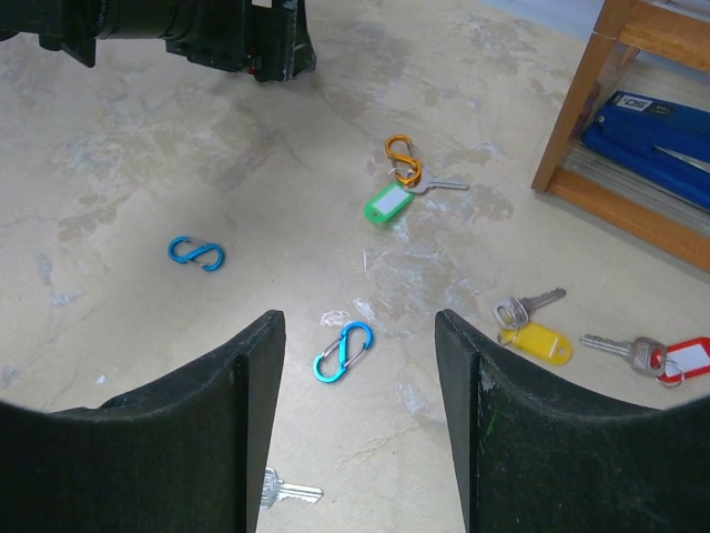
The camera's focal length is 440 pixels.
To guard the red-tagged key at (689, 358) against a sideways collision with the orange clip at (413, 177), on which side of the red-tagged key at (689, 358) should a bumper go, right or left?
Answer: left
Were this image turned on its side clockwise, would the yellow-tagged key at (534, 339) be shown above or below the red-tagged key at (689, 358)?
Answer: above
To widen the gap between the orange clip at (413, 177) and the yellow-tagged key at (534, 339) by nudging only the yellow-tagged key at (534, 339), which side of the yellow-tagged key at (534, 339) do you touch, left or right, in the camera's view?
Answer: left
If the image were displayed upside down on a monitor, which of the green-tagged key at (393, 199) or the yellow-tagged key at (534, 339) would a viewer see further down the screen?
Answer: the green-tagged key
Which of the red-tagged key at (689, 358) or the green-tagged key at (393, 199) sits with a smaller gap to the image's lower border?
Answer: the red-tagged key
